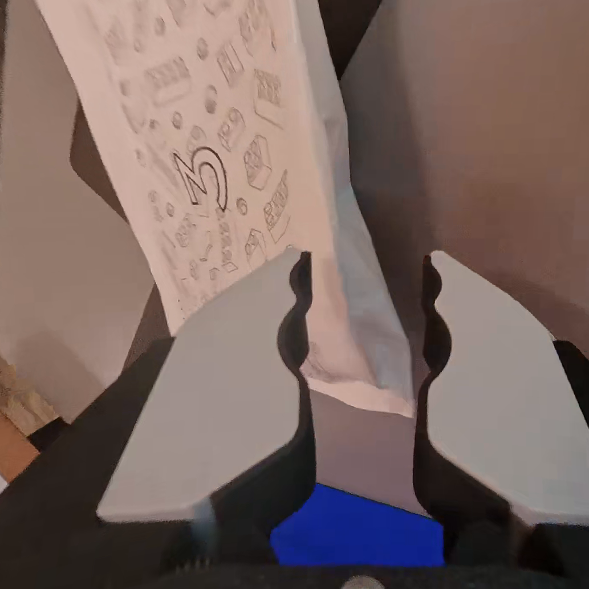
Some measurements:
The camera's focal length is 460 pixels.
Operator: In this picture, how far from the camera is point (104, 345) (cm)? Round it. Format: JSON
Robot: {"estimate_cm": 39}
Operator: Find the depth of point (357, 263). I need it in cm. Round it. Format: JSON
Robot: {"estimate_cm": 16}
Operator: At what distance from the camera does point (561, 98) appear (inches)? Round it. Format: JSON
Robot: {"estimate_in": 6}
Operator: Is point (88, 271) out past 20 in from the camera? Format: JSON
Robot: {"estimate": false}
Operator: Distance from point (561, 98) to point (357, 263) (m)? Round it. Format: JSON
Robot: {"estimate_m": 0.09}
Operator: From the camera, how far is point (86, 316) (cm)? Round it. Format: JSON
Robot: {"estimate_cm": 38}
